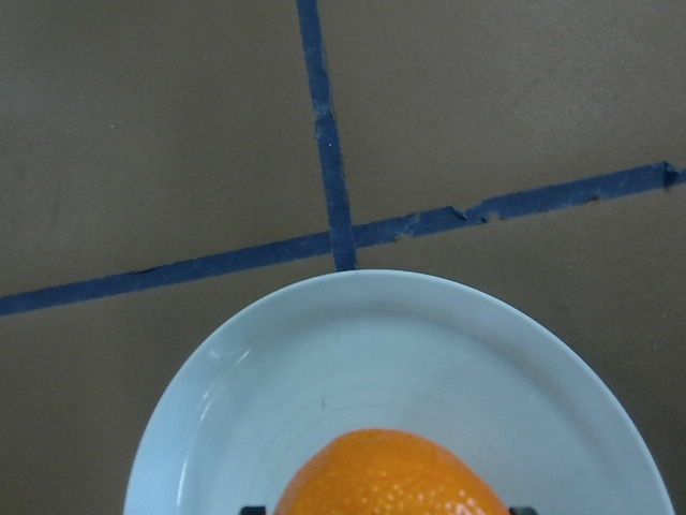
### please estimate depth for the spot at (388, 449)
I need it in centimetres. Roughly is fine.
The spot at (388, 449) sits about 15 centimetres away.

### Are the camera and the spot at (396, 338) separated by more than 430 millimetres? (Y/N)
N

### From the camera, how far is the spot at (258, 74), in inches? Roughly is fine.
9 inches from the camera.

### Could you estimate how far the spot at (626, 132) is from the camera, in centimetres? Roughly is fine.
Estimated at 19 centimetres.

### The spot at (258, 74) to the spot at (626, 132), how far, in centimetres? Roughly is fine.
The distance is about 16 centimetres.

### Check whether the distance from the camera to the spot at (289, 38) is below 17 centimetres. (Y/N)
N

